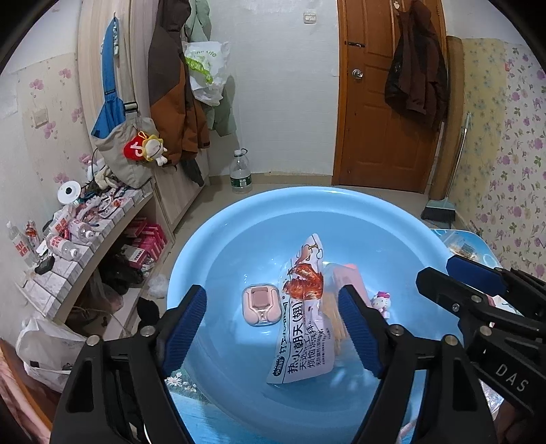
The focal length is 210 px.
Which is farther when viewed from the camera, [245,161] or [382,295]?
[245,161]

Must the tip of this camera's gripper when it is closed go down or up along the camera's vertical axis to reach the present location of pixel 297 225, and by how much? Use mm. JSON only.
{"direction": "up", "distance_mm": 43}

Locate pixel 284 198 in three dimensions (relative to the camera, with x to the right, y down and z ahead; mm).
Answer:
(14, -40, 249)

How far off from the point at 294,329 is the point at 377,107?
1562 millimetres

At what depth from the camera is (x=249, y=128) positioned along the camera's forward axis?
1.392 m

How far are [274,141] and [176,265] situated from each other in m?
1.464

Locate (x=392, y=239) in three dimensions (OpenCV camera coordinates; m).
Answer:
(0.139, 0.009, 0.216)

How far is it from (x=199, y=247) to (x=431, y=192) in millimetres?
1916

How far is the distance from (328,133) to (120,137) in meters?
1.299

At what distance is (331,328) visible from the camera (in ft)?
0.491

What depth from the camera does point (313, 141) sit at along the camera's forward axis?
4.648ft

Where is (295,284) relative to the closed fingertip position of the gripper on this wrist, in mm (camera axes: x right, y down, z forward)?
(25, 21, 89)

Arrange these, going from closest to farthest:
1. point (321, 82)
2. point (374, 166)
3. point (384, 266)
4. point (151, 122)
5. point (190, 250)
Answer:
point (190, 250), point (384, 266), point (151, 122), point (321, 82), point (374, 166)

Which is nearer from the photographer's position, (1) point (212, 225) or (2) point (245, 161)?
(1) point (212, 225)

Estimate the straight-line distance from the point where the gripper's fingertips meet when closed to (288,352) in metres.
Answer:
0.084

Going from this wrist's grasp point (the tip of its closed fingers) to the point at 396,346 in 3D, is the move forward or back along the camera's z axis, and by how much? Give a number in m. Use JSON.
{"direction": "back", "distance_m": 0.070}

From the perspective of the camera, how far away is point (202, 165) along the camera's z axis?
1.439 metres

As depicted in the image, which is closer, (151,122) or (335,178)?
(151,122)

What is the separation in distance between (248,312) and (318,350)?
0.085 m

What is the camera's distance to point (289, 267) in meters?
0.252

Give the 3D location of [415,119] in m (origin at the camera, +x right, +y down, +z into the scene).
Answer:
(1.029, -0.812, 1.084)

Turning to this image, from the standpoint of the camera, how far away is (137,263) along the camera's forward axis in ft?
2.702

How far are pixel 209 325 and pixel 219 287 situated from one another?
1.95 inches

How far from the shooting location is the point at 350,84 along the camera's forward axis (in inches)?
43.10

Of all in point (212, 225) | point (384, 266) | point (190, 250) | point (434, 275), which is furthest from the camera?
point (384, 266)

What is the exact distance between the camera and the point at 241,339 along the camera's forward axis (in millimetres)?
192

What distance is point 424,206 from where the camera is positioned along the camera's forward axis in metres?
1.375
